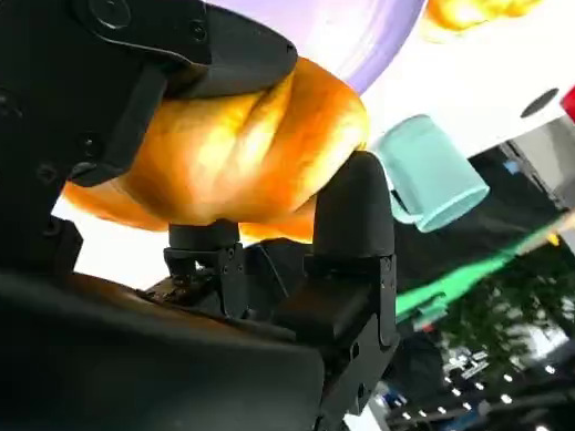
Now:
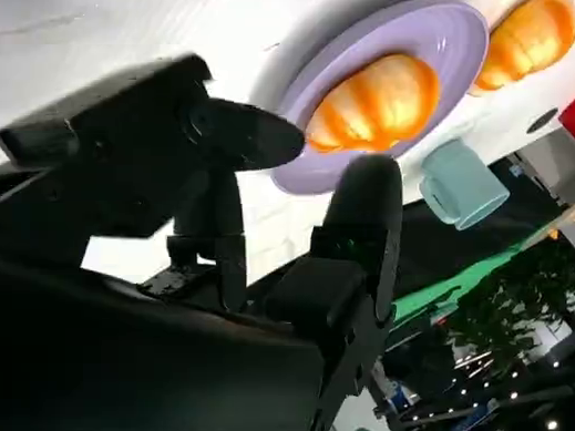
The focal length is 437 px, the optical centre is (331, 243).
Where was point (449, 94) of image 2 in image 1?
[390, 32]
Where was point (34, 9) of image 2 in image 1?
out of view
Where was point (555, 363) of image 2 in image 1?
[550, 370]
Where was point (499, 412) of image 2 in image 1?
[490, 416]
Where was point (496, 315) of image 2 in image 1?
[491, 318]
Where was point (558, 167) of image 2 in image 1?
[561, 166]
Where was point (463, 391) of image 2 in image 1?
[457, 392]
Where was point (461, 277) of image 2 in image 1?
[445, 283]
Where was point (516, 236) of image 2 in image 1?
[509, 240]
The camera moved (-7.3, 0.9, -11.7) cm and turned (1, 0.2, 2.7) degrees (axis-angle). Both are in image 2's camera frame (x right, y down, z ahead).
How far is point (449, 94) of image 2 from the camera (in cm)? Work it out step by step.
Same point in image 1: (390, 32)
Lens distortion: small
Corrected for the turn = (390, 32) rotated by (-1, -0.2, -2.7) degrees = (378, 39)
Parallax in x = 378 - 449 = -71 px
Pixels from centre = 378 - 331 = 47 px
Depth = (focal length * move right - pixels from centre * move ahead) / parallax = (437 * (-7.3) - 47 * (-11.7)) / (-71) = (-3190.1 - (-549.9)) / (-71) = -2640.2 / (-71) = 37.2 cm
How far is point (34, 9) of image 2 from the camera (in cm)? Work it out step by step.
Same point in image 1: out of view, so can't triangulate
Depth ≈ 16.5 cm
